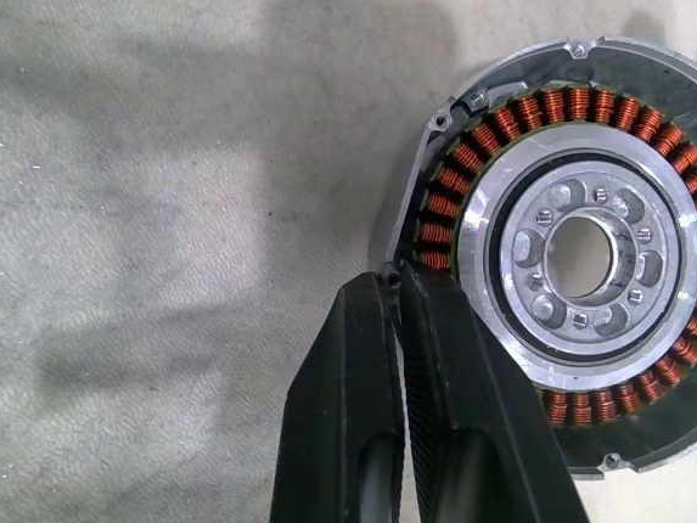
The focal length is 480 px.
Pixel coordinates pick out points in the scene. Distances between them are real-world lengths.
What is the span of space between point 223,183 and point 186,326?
0.032 metres

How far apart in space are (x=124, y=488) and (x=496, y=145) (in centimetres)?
10.5

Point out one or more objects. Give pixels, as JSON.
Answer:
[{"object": "copper-wound round motor housing", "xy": [577, 258]}]

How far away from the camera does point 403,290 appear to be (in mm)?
85

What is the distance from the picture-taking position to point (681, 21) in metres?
0.180

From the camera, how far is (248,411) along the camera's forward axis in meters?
0.109

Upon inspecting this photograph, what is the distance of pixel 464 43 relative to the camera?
0.135 meters

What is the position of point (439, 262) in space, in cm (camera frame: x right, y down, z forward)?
(1.9, 0.0, 10.2)

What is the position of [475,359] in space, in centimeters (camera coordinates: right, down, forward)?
(1.8, 1.4, 6.8)

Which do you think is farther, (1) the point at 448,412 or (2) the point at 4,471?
(2) the point at 4,471

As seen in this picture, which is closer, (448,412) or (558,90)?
(448,412)

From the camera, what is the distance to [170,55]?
101 mm

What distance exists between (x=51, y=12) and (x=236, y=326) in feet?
0.239

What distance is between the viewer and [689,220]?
0.356 ft

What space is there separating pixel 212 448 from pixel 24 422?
3.6cm

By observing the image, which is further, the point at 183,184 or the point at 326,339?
the point at 183,184

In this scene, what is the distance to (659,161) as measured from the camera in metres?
0.107

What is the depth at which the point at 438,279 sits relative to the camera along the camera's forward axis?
8.4 cm
